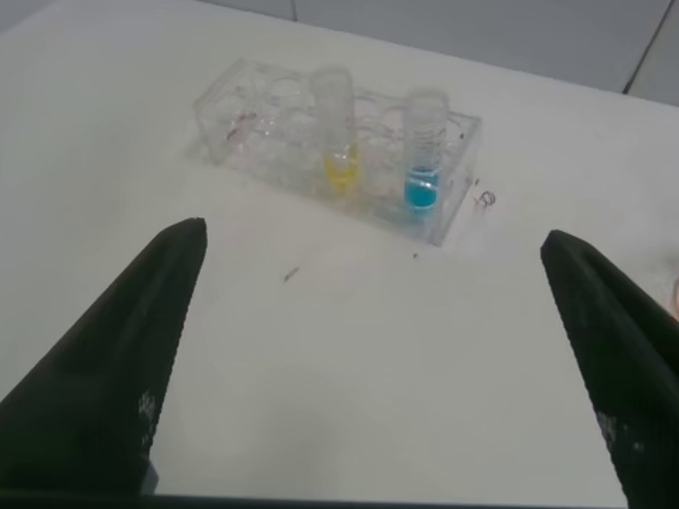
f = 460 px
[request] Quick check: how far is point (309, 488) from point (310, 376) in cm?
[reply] about 7.5 cm
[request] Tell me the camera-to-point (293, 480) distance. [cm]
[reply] about 29.5 cm
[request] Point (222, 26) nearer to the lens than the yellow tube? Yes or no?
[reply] no
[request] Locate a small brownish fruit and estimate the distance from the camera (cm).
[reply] not found
